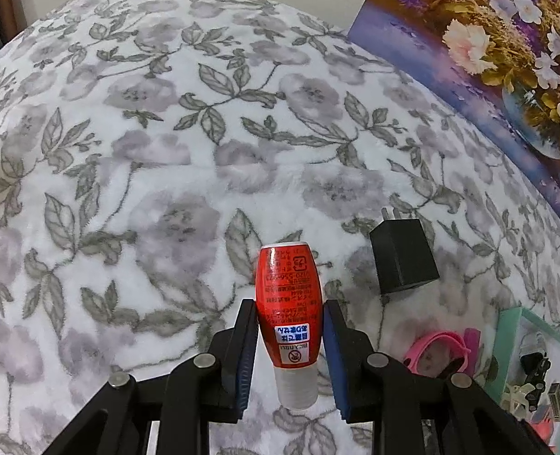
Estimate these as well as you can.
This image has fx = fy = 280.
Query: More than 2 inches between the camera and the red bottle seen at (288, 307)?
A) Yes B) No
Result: A
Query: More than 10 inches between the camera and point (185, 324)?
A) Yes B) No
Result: B
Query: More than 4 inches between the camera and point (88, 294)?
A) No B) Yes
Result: B
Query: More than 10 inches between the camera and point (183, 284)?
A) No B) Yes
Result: A
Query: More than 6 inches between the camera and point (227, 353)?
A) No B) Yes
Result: A
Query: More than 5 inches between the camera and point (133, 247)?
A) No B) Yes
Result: B
